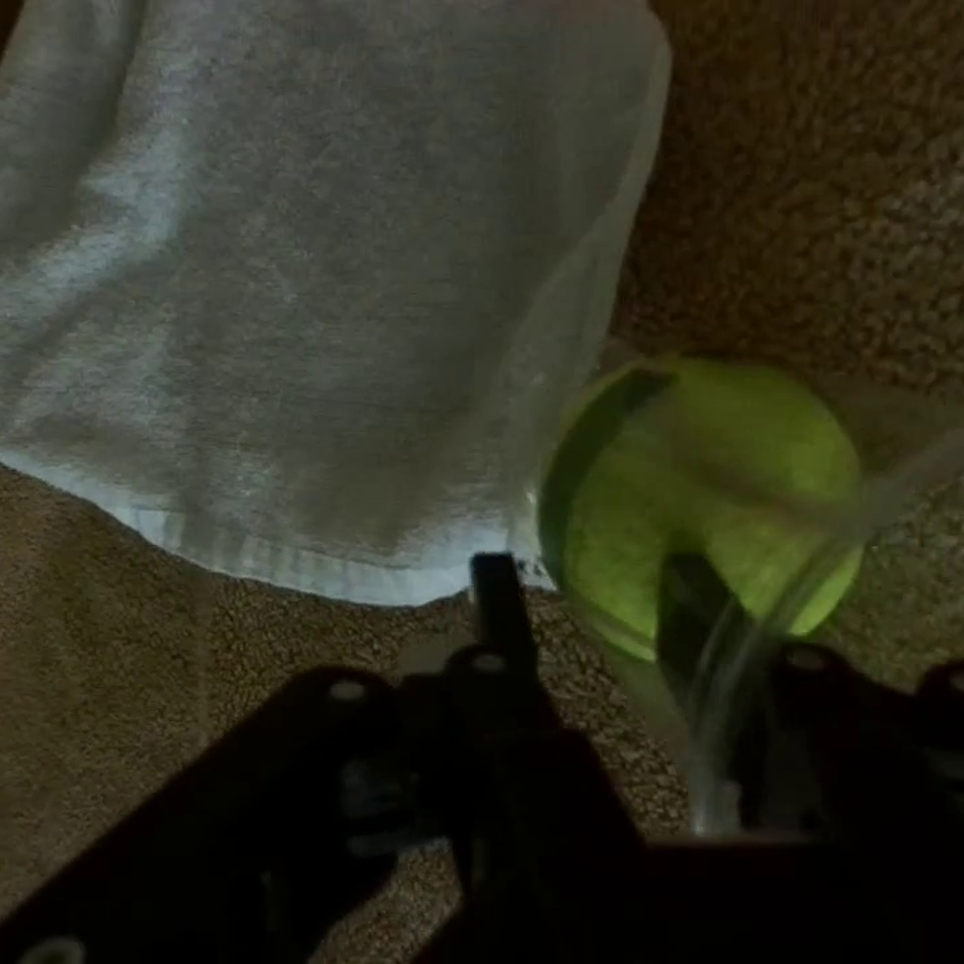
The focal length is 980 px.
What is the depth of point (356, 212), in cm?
30.5
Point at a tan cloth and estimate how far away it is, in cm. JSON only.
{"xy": [953, 212], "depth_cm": 20.2}
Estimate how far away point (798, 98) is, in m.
0.221
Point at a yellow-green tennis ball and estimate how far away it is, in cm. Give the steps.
Pixel: (704, 466)
Opposite edges: (591, 622), (777, 370)
Apparent size = √((777 − 591)² + (622 − 370)²) = 313 px
True size ≈ 6.1 cm
Distance = focal length × true size ÷ apparent size = 980 × 6.1 ÷ 313 = 19.1 cm
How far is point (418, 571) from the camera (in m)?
0.286
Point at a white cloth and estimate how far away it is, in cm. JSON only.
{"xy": [293, 196], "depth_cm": 32.0}
